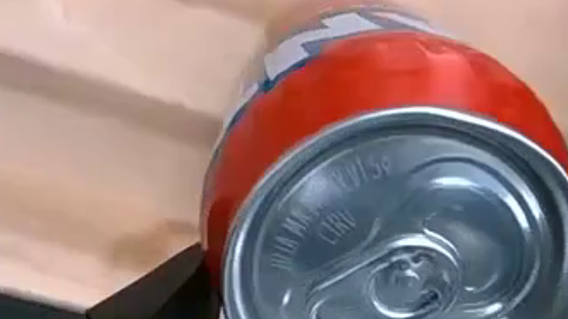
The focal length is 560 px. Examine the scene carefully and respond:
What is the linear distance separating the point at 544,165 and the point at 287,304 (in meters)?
0.04

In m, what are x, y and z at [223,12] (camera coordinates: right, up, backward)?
(-0.018, 0.046, -0.179)

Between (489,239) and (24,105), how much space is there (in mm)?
162

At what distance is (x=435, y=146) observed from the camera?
0.08 meters

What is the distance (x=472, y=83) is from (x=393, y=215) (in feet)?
0.07

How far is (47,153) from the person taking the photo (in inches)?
7.76

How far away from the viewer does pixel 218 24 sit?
0.18 m

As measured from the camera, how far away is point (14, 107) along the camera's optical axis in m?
0.19

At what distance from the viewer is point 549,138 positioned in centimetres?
7.8

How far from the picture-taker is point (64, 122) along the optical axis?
0.19m

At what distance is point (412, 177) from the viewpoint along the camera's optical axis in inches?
3.08

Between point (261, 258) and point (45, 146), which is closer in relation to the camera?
point (261, 258)

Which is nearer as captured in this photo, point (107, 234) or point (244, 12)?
point (244, 12)

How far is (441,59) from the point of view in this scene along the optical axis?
7.9 cm

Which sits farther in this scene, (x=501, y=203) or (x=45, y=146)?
(x=45, y=146)

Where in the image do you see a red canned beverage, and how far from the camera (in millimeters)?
(404, 247), 81 millimeters

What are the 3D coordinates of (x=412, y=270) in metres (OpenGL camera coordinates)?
(0.020, -0.017, -0.083)

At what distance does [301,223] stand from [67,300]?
0.552ft
